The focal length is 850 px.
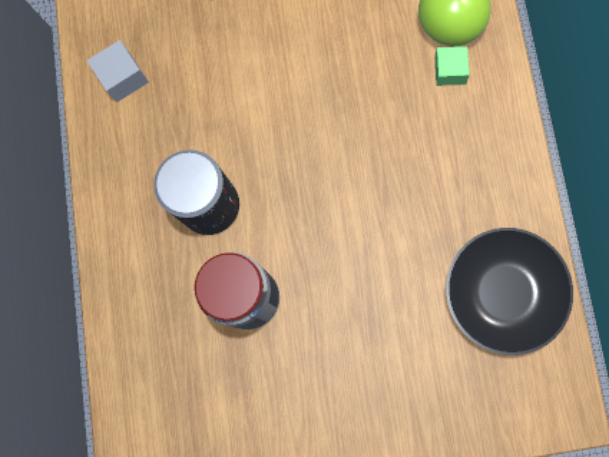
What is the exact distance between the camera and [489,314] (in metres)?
0.892

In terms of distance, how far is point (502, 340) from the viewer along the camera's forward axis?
34.52 inches

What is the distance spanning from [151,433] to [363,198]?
32.8 cm

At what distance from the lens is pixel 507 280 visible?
0.896m

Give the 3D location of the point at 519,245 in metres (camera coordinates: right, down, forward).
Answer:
(0.226, 0.018, 0.890)

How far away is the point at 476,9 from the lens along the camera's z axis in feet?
2.883

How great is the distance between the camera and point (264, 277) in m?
0.791

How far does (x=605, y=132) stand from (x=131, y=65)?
0.854 meters

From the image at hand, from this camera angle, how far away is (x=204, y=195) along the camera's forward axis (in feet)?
2.661

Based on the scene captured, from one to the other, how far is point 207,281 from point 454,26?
374 millimetres

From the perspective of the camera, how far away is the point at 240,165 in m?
0.939

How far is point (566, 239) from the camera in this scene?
0.902 metres

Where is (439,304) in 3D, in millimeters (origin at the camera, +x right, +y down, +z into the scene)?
(142, 80, 901)

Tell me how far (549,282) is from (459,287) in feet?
0.311

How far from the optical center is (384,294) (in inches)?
35.70

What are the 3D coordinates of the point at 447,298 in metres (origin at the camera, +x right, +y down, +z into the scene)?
(0.146, 0.071, 0.871)

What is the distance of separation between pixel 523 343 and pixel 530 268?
0.080 m

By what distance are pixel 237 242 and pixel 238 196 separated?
0.049 m
